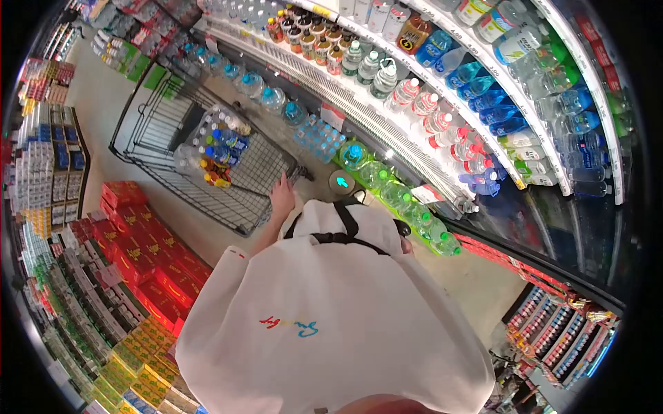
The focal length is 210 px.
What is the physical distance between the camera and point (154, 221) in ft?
4.743

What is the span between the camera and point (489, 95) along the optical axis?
50.0 cm

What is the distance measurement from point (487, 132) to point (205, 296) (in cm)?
103.6

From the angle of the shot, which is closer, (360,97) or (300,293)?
(300,293)

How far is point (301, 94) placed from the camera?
1.221 metres

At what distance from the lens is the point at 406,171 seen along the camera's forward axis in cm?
118.1

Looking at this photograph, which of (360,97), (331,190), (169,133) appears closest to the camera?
(169,133)

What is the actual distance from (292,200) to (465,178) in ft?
3.219

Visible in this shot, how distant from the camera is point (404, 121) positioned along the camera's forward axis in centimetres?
102.5

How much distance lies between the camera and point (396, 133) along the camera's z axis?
108.4 centimetres

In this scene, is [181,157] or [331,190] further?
[331,190]

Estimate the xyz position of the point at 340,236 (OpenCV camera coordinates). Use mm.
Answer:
(45, 97, 481)

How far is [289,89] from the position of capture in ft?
4.095

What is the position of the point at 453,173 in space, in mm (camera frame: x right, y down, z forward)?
(752, -122, 1028)

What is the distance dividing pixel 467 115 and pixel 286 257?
83.8 centimetres

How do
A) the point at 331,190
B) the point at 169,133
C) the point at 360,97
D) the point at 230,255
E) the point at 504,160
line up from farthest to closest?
1. the point at 331,190
2. the point at 360,97
3. the point at 169,133
4. the point at 504,160
5. the point at 230,255

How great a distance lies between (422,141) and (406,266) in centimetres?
87.0

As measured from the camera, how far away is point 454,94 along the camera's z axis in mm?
639

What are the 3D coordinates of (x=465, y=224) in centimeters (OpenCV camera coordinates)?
(91.4, 19.0, 110.7)

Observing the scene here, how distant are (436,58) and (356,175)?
0.935m

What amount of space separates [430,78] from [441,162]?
0.518 metres

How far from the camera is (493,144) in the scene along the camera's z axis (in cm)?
66.1

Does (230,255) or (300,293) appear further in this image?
(230,255)
